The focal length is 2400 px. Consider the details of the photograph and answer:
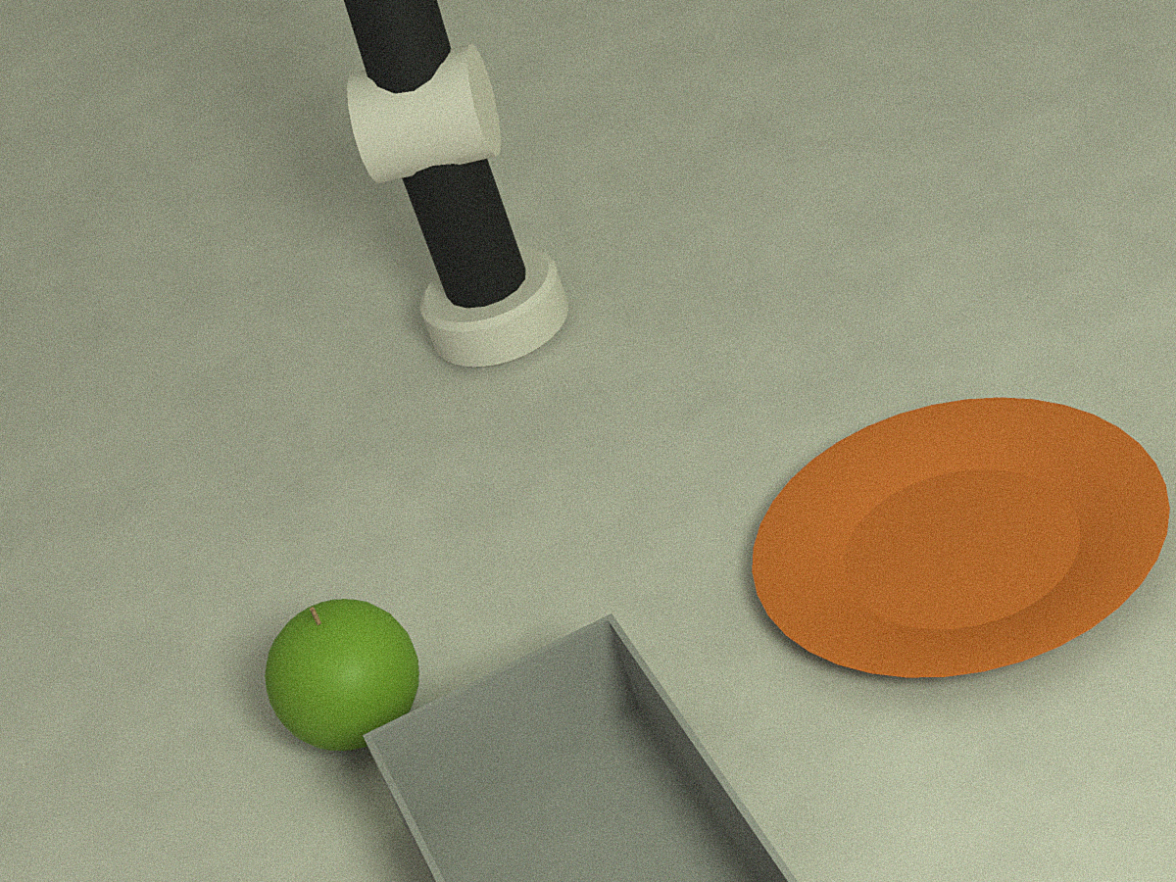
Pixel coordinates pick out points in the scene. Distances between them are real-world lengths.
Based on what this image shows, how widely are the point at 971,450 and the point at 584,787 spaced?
0.930 ft

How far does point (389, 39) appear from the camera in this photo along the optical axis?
136.1 centimetres

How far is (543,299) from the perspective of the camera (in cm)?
145.4

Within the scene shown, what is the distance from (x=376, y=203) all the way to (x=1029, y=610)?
2.180 ft

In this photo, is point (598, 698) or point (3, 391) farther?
point (3, 391)

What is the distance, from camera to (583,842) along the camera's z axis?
1128 millimetres

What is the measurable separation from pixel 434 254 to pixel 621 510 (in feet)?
0.736

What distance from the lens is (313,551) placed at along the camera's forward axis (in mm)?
1369

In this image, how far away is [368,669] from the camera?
118.5 centimetres

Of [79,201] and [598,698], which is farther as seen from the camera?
[79,201]

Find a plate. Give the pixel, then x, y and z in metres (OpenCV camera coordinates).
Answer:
[960,537], at (0.190, 0.049, 1.222)

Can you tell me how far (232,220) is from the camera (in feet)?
5.584

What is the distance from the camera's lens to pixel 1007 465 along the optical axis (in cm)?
125.4

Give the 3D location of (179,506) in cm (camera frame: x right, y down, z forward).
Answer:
(-24.5, 3.9, 144.1)

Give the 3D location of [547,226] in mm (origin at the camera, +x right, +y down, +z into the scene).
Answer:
(-27, -141, 1578)

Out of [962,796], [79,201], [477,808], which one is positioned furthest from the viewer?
[79,201]

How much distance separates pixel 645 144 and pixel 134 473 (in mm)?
415

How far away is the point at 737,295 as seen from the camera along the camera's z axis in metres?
1.455
